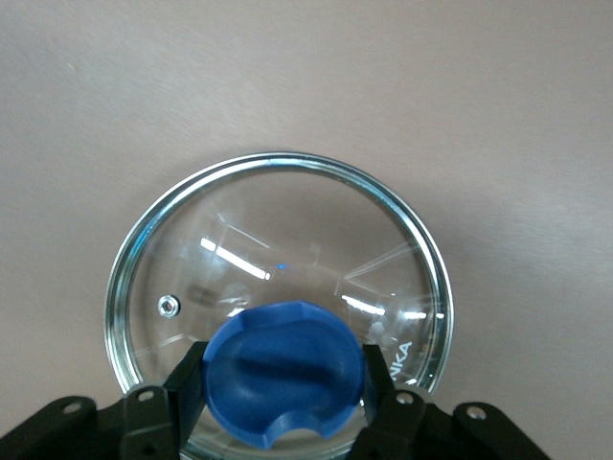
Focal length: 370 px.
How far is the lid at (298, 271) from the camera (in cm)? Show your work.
Physical size: about 16.8 cm
Edge pixels: (112, 271), (444, 271)
Apparent size = 444 - 112 = 332 px
Depth = focal length * physical size / apparent size = 370 * 16.8 / 332 = 18.7 cm
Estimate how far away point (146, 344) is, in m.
0.201
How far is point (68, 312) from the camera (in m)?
0.199
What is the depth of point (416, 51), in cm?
17.5
